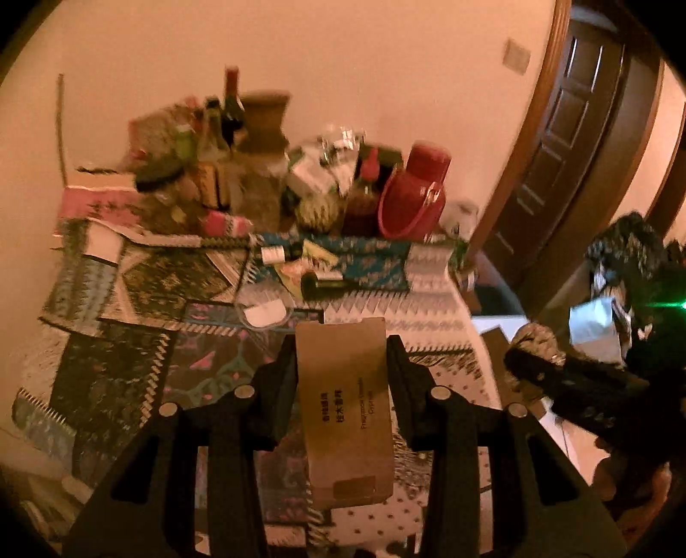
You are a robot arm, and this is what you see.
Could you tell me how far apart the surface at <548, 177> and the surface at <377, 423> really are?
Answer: 168.6cm
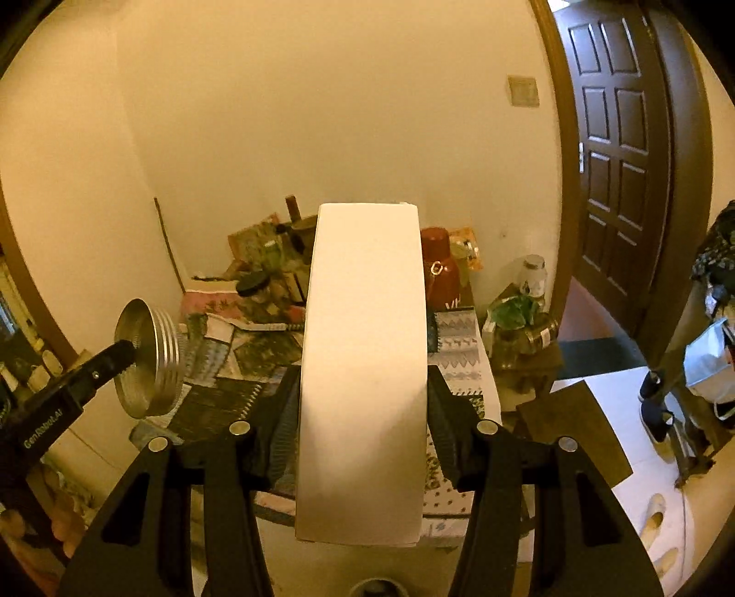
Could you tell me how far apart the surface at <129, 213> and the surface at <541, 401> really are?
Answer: 155.9cm
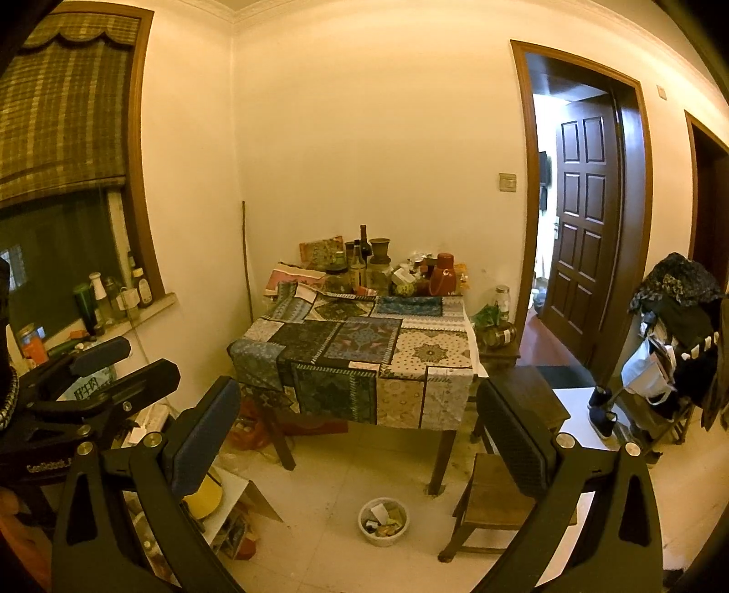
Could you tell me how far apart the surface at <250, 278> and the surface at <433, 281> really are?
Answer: 109.5cm
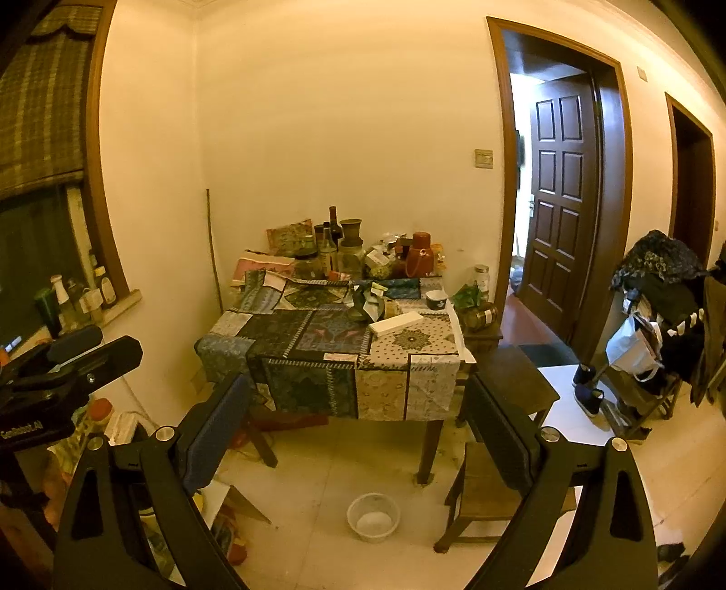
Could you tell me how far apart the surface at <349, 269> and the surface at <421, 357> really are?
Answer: 52.5cm
